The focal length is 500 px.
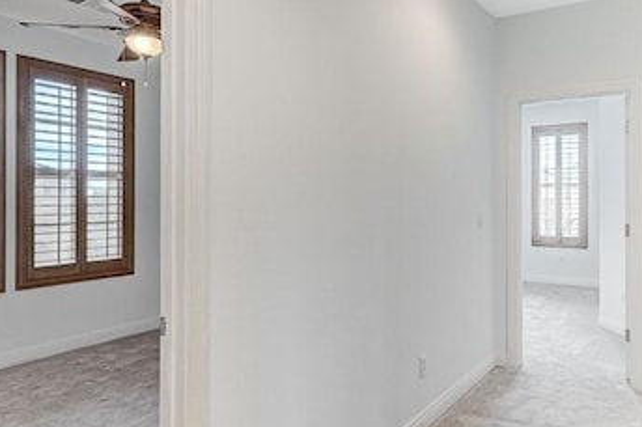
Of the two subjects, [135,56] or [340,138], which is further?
[135,56]

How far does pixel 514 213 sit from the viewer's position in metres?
3.78

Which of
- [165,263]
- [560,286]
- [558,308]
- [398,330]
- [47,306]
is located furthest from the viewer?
[560,286]

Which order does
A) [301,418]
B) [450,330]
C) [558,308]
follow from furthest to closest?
[558,308], [450,330], [301,418]

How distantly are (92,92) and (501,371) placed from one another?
4425 mm

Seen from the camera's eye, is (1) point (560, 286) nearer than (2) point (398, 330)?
No

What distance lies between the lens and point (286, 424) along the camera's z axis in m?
1.95

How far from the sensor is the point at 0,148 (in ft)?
14.2

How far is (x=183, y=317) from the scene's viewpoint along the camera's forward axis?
5.22ft

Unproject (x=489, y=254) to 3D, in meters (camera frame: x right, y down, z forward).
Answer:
(1.35, 0.32, 3.79)

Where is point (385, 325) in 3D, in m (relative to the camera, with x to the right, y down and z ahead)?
(0.35, 0.58, 2.55)

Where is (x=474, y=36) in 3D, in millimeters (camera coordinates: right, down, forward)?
(1149, -1307, 3510)

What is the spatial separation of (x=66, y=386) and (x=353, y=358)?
2.58 m

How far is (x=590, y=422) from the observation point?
9.29 feet

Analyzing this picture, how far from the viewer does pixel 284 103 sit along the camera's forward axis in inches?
75.7

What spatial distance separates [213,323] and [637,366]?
3.13m

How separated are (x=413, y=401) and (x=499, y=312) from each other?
1425 millimetres

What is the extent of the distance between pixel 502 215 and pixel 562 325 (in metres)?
2.07

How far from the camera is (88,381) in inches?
157

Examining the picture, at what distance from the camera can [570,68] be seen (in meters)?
3.46

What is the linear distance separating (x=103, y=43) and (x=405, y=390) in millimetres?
4309

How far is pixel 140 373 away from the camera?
4.13 meters

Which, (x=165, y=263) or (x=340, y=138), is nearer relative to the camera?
(x=165, y=263)
